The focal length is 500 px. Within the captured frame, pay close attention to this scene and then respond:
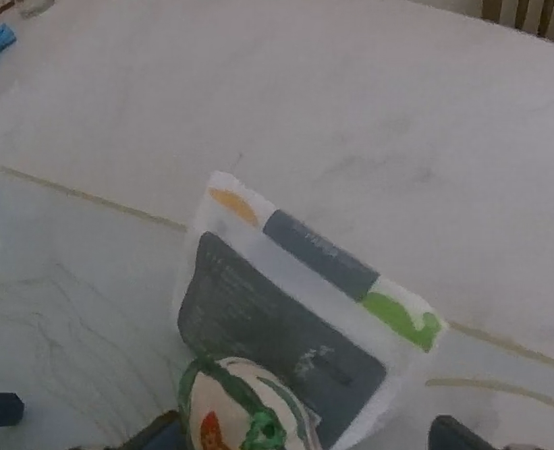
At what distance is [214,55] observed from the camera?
40.0 cm

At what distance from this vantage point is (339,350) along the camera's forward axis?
0.571 ft

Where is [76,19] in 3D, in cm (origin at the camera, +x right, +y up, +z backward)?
(-22.4, 23.7, -50.0)

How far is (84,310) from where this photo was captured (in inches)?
10.13

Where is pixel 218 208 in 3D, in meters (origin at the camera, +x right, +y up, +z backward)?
(-0.023, 0.007, -0.197)

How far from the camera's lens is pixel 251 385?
0.495 feet

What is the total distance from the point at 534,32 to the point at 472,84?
79.6 cm

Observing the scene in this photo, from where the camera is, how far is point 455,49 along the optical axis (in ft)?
1.225

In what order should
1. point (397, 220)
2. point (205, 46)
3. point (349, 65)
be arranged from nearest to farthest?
point (397, 220) → point (349, 65) → point (205, 46)

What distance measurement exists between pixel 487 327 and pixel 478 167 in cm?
11.0

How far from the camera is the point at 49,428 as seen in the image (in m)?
0.216

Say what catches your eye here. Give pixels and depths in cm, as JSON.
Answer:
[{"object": "white packet", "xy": [295, 306], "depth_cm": 18.1}]

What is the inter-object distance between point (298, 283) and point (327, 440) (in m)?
0.062

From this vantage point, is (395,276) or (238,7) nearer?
(395,276)

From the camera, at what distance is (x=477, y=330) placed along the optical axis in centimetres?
22.4

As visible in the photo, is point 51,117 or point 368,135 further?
point 51,117

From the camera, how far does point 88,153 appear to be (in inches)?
13.45

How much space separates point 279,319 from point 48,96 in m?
0.334
